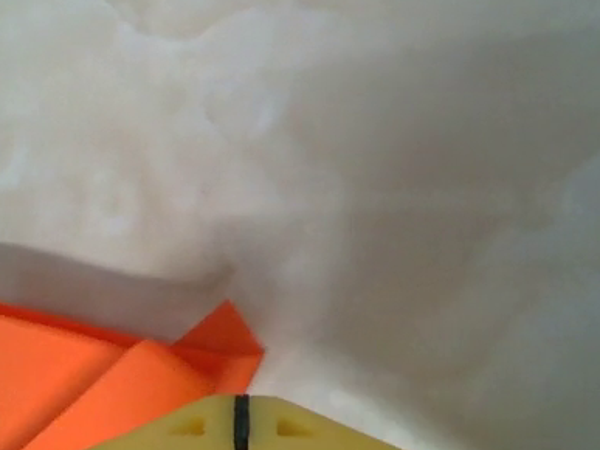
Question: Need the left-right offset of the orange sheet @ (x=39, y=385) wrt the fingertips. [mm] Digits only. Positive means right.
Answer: -42

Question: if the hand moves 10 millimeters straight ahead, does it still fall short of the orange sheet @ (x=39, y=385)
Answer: Yes

